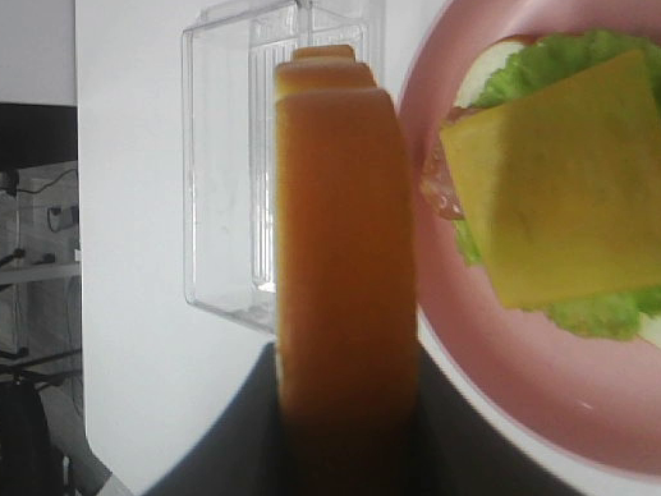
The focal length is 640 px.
Depth-wise, of the spot at (13, 482) and the spot at (597, 293), the nearer is the spot at (597, 293).
Comparing the spot at (230, 488) and the spot at (487, 40), the more distant object is the spot at (487, 40).
In this image, the depth of the spot at (468, 387) is roughly 32.5cm.
The spot at (69, 457) appears at a camera distance of 297.4cm.
The spot at (50, 207) lies at roughly 297.6cm from the camera.
